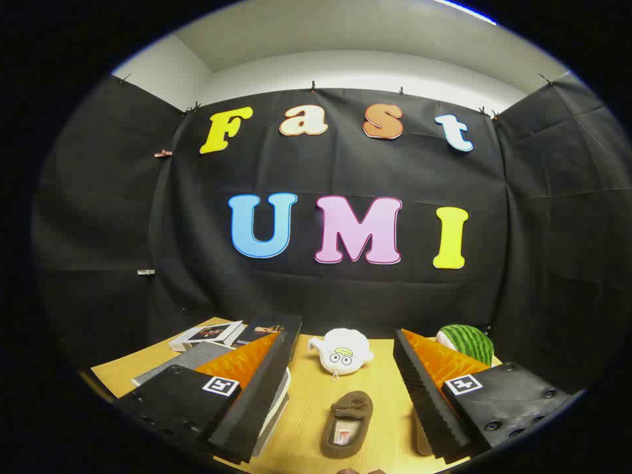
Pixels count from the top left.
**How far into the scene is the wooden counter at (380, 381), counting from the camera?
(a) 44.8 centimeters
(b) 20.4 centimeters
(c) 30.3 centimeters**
a

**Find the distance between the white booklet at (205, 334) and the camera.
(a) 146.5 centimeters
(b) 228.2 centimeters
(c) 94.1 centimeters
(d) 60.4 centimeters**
d

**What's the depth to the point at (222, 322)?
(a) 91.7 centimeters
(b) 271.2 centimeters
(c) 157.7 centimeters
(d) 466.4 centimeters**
a

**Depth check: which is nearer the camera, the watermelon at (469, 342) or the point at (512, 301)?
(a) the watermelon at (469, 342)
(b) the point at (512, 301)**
a

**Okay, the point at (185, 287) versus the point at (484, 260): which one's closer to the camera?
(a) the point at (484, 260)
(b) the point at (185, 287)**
a

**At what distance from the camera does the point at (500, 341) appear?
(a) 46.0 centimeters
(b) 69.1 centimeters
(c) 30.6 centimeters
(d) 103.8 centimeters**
b

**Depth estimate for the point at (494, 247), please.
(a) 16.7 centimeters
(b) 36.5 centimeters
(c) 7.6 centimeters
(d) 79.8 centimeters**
d

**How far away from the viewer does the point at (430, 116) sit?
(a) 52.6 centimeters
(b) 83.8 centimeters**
b

